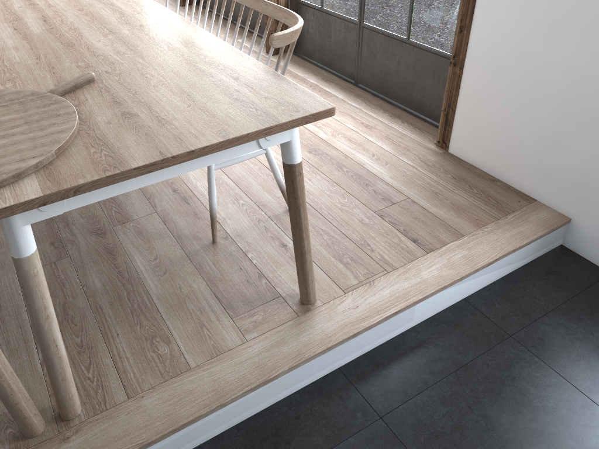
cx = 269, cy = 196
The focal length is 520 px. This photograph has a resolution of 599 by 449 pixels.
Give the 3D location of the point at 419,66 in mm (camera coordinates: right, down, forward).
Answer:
(822, -714, 2839)

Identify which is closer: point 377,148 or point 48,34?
point 48,34

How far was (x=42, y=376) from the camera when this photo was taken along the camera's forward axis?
5.29 feet

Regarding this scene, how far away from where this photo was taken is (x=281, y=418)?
5.30 feet

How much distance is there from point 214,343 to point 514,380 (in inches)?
39.0

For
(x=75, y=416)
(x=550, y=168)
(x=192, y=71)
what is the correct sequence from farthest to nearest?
(x=550, y=168), (x=192, y=71), (x=75, y=416)

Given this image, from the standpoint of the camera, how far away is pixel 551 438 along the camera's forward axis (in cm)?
153

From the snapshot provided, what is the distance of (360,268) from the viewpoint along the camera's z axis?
196 centimetres

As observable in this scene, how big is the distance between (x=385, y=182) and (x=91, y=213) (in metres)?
1.36

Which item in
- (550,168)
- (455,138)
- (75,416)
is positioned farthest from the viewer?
(455,138)

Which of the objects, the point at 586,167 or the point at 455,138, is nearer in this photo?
the point at 586,167

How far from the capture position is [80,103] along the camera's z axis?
148 cm

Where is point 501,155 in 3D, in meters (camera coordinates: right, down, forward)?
(1.06, -0.19, 2.38)

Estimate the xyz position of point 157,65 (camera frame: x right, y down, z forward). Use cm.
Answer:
(-37, -44, 171)

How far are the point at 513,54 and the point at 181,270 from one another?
162 cm

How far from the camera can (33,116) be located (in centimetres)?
137

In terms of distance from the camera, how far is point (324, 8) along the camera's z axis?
11.2 feet

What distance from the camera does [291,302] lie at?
183 cm

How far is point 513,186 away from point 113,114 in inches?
71.9

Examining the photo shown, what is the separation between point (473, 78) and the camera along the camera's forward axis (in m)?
2.37

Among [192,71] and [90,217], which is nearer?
[192,71]

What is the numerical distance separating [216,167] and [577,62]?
141cm

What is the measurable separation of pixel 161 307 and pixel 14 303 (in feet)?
1.78
